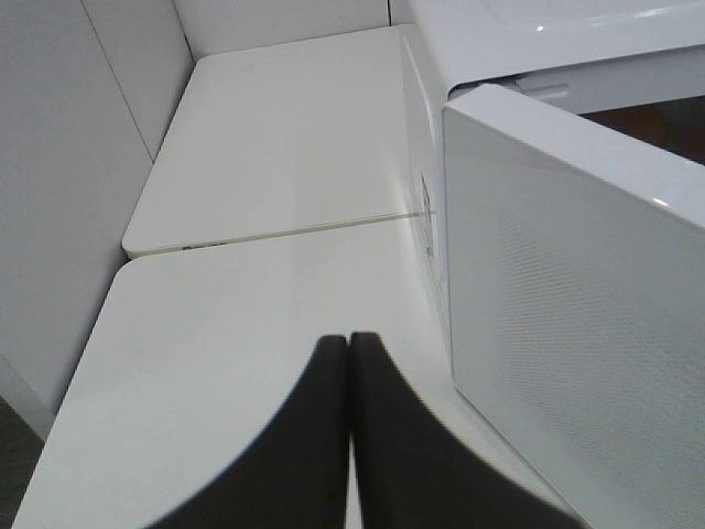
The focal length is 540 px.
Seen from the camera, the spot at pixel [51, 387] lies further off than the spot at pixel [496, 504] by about 0.42 m.
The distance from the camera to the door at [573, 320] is 0.26 m.
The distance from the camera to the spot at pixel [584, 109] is 0.29 m.
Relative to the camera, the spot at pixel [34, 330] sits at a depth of 0.47 m.
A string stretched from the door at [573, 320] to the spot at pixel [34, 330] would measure 0.43 m.
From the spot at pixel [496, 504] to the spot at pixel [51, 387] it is 0.51 m.
